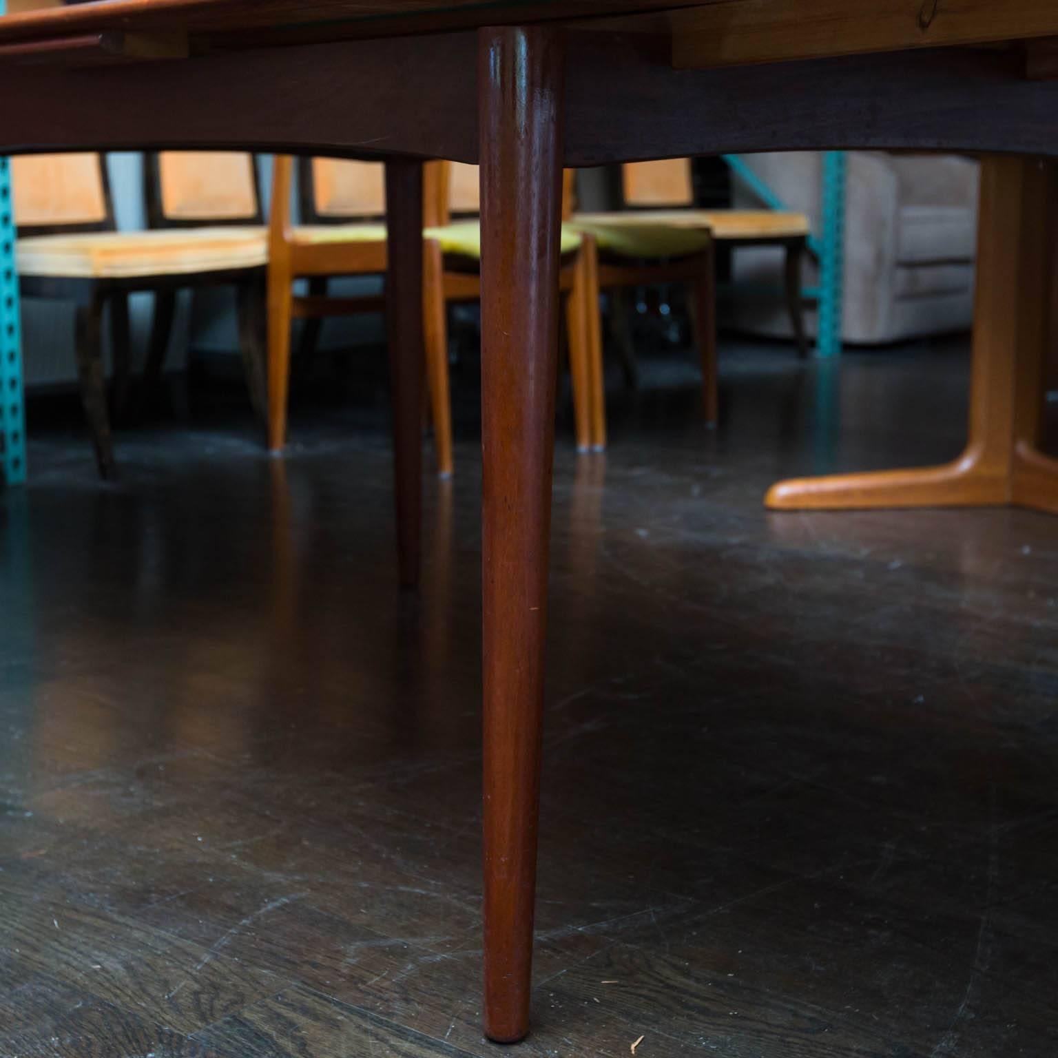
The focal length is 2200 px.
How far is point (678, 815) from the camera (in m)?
2.622
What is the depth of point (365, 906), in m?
2.470
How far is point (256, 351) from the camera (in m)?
4.522
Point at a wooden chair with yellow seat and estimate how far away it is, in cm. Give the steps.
Position in the image: (107, 264)
Edges: (34, 157), (113, 471)
Apparent size = √((113 - 34)² + (471 - 157)²) = 324 px
Real size ≈ 61.3 cm
Depth = focal length · real size / apparent size = 2200 · 61.3 / 324 = 416.2 cm
